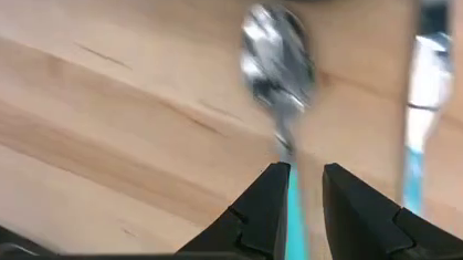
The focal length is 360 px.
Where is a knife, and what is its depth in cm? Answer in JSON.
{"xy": [425, 80], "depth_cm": 17.8}
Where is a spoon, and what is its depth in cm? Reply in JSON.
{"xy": [277, 56], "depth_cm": 17.7}
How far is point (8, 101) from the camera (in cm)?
25.0
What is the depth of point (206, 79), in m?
0.21
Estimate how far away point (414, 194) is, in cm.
18.9
